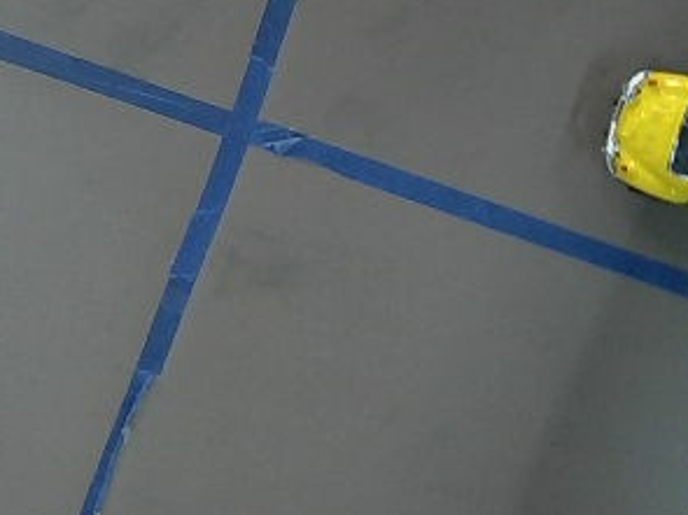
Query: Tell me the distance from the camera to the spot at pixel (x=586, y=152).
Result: 42.2 cm
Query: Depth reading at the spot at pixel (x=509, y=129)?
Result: 41.6 cm
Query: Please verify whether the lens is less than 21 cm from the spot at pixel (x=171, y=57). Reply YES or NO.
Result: NO
